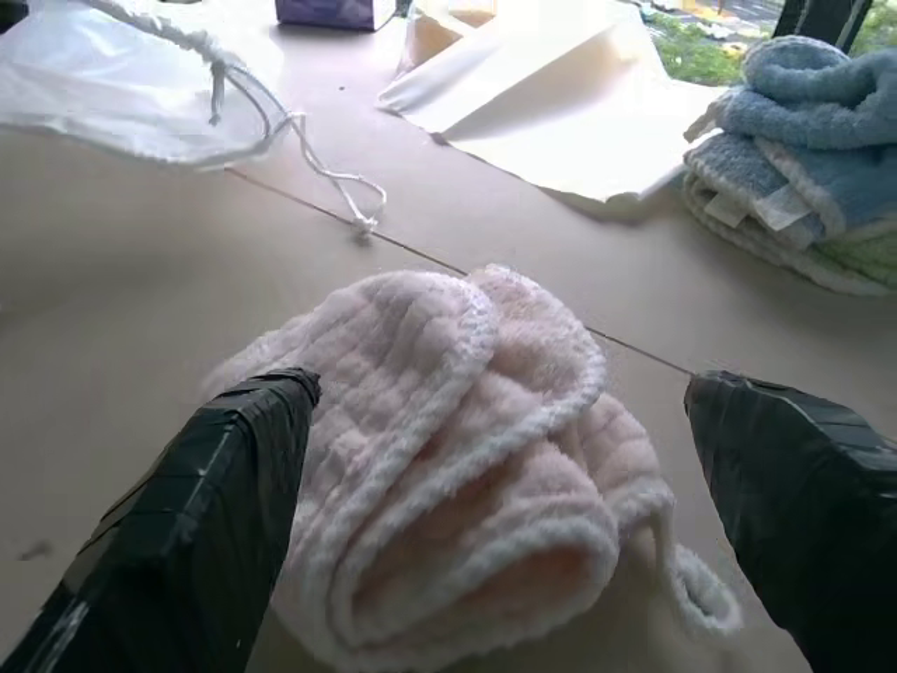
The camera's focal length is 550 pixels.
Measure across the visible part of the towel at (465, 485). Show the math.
Real size ≈ 12.1 cm
Opposite edges: (394, 272), (517, 642)
Size in the image = √((517 - 394)² + (642 - 272)²) = 390 px
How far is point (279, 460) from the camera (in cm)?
8.1
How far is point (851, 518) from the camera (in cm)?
6.0
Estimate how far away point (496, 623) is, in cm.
14.0
